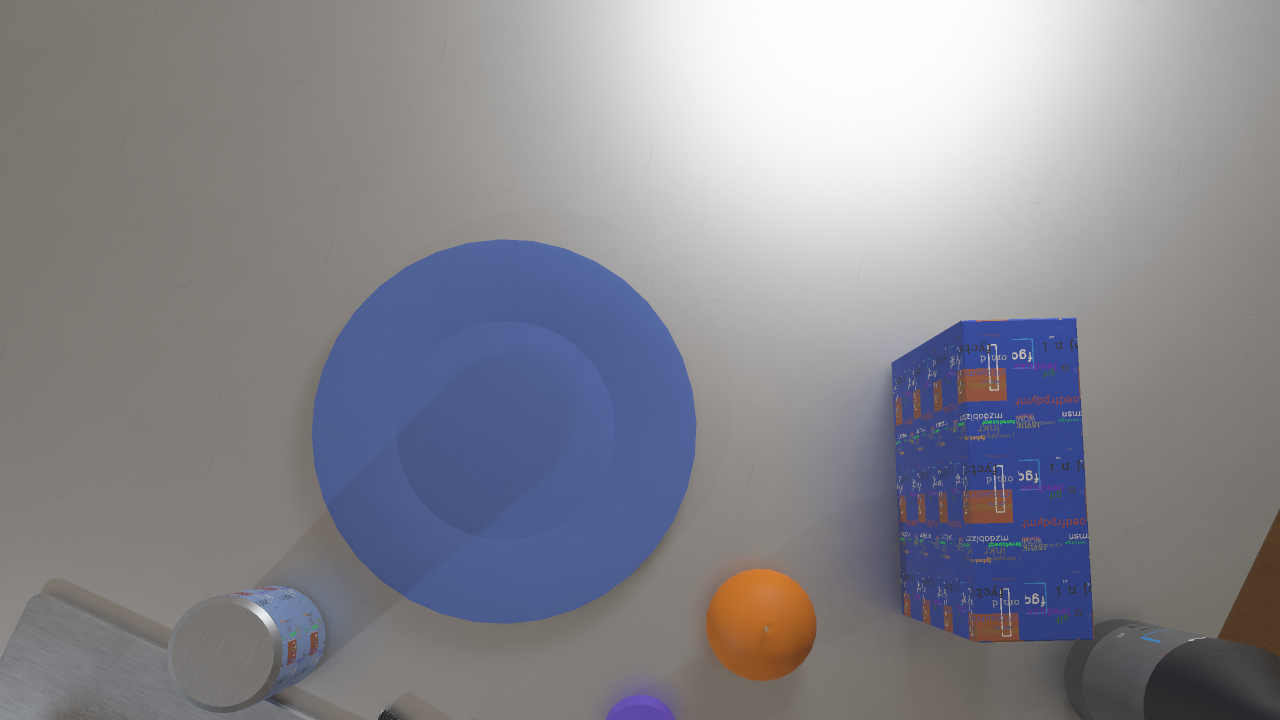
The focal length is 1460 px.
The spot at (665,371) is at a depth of 95.4 cm.
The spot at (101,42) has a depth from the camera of 99.1 cm.
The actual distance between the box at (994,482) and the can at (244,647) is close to 42.5 cm.
